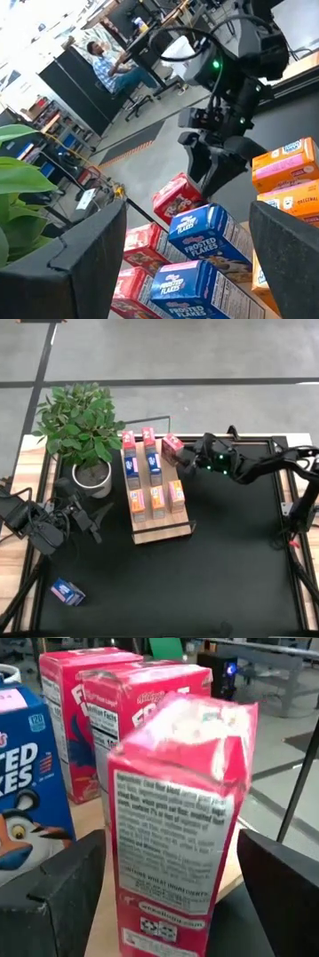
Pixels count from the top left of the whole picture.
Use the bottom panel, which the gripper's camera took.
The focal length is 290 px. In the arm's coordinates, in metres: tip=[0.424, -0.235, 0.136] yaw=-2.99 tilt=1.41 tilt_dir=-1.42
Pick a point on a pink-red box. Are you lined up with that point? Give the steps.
Pink-red box: pixel (180, 816)
Spot straight below the gripper: (179, 845)
Gap right in the image ~ -0.002 m
Gap up in the image ~ -0.016 m (measured parallel to the ground, though from here the point appears above the landing spot)
Image right, in the arm's axes = (cos(yaw), sin(yaw)) = (cos(-2.99), sin(-2.99)) = (-0.989, -0.151)
Image up, in the arm's axes = (-sin(yaw), cos(yaw)) = (0.151, -0.989)
Move = gap right * image right + gap up * image up = -0.002 * (-0.989, -0.151) + (-0.016) * (0.151, -0.989) = (0.000, 0.016) m
Goal = tip + move = (0.424, -0.235) + (0.000, 0.016) = (0.424, -0.219) m
Distance to move = sqrt(0.000**2 + 0.016**2) = 0.016 m
Lined up (within 0.02 m)? 0.016 < 0.02, so yes
